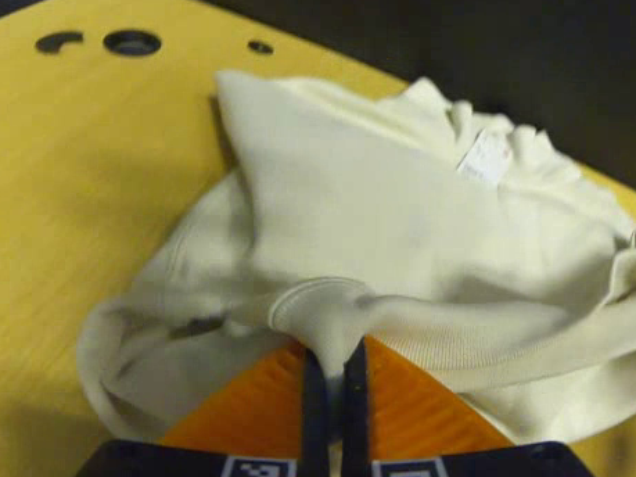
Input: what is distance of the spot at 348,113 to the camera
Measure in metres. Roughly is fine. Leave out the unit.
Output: 0.31
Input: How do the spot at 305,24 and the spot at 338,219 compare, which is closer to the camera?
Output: spot at 338,219
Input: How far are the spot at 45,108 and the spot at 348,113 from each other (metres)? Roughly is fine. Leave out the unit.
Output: 0.22
